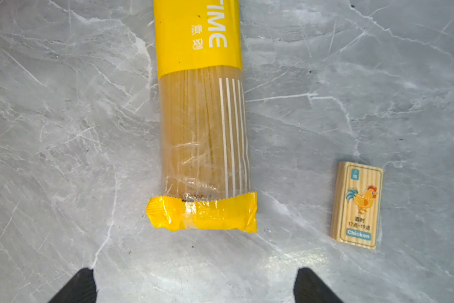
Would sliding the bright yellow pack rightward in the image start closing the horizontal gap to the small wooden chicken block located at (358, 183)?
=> yes
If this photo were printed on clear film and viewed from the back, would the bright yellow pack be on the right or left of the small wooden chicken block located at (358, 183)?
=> right
